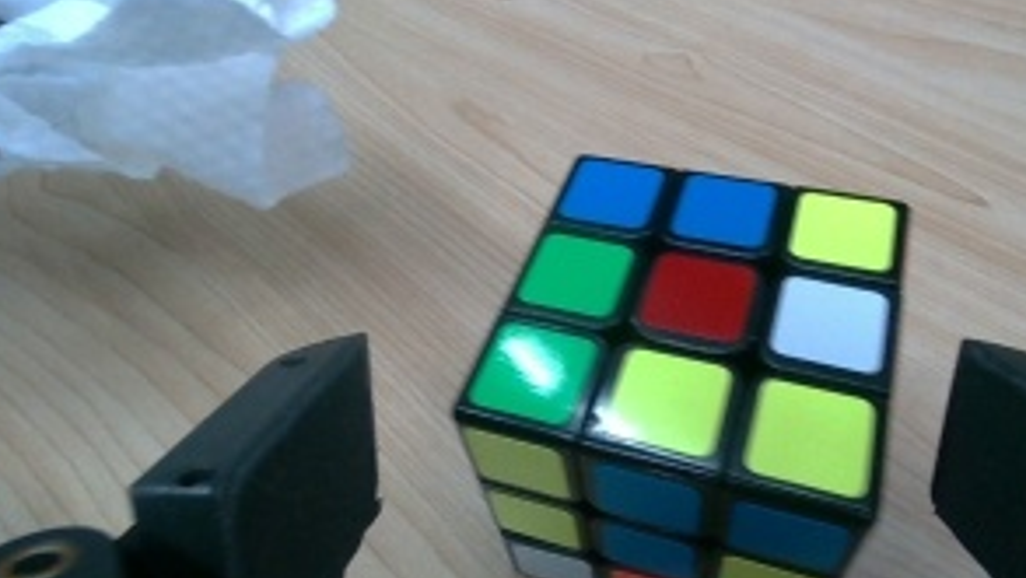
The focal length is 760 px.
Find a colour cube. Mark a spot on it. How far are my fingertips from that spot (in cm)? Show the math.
Where the fingertips would meet: pixel (640, 394), depth ≈ 11.2 cm
Colour cube: pixel (677, 397), depth ≈ 10.1 cm
Forward = object depth - fingertip depth = 10.1 - 11.2 = -1.1 cm
Right of the fingertips ≈ 0.4 cm
Down from the fingertips ≈ 0.0 cm
Straight-line distance = √(forward² + right² + down²) = √((-1.1)² + 0.4² + 0.0²) = 1.2 cm
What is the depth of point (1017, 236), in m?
0.187
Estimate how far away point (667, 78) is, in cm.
23.7
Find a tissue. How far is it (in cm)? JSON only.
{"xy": [124, 82], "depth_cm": 12.0}
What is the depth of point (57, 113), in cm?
12.1
